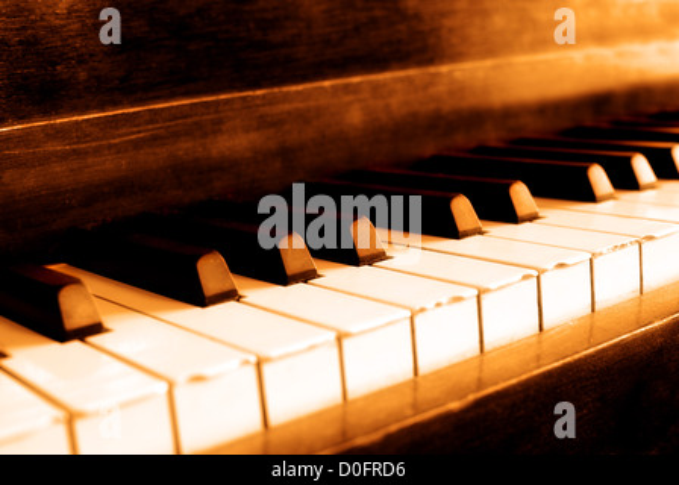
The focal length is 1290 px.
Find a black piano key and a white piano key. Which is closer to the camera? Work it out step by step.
Black piano key: at (466, 185), depth ≈ 46.5 cm
White piano key: at (253, 332), depth ≈ 35.4 cm
Compare the depths: 35.4 < 46.5
Answer: white piano key
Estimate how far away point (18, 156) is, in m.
0.423
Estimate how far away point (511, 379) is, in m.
0.363
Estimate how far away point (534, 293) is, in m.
0.388
